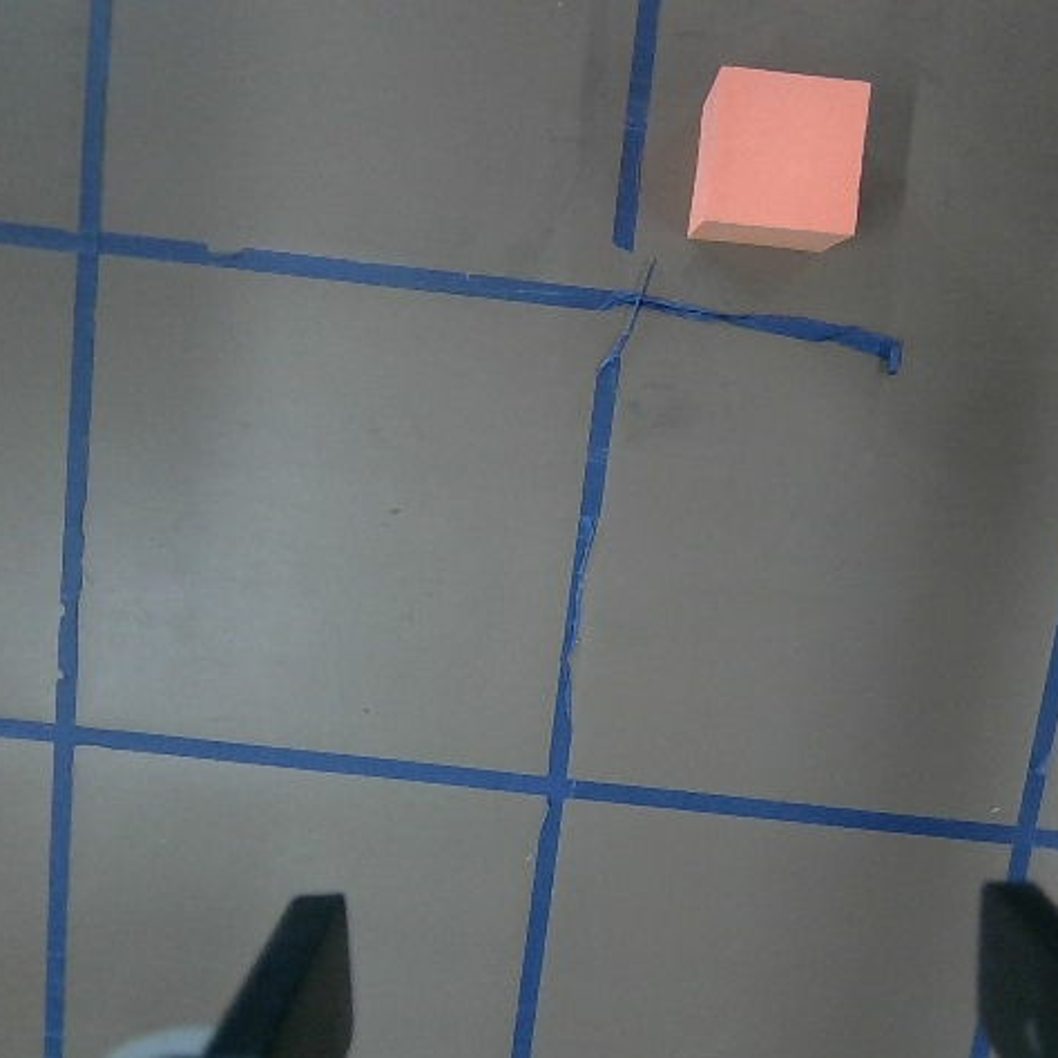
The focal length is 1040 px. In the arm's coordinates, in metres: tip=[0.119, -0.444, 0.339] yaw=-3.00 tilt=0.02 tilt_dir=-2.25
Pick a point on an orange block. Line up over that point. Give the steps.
Orange block: at (777, 155)
Spot straight below the gripper: (602, 594)
Error right in the picture: about 0.073 m
Error up in the picture: about 0.185 m
Picture right, in the arm's axes = (cos(yaw), sin(yaw)) = (cos(-3.00), sin(-3.00)) = (-0.990, -0.141)
Picture up, in the arm's axes = (-sin(yaw), cos(yaw)) = (0.141, -0.990)
Move = error right * picture right + error up * picture up = 0.073 * (-0.990, -0.141) + 0.185 * (0.141, -0.990) = (-0.046, -0.193) m
Target = tip + move = (0.119, -0.444) + (-0.046, -0.193) = (0.073, -0.637) m
Length of the move = sqrt((-0.046)^2 + (-0.193)^2) = 0.198 m
Lined up to begin with (within 0.02 m)? 0.198 >= 0.02, so no
